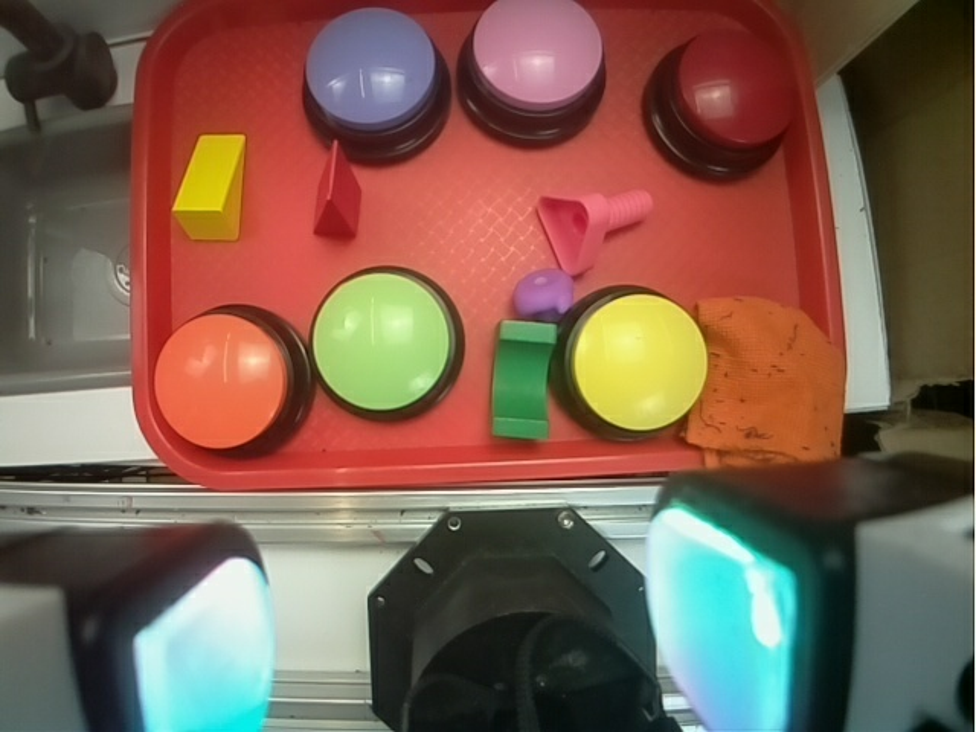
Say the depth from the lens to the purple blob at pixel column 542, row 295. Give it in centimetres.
26.9 centimetres
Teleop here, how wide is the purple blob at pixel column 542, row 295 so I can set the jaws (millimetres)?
32 millimetres
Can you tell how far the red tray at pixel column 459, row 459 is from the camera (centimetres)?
28.5 centimetres
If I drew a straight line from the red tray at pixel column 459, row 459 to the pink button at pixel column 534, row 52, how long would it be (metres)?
0.227 metres
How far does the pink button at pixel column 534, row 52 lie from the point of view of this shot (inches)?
10.4 inches
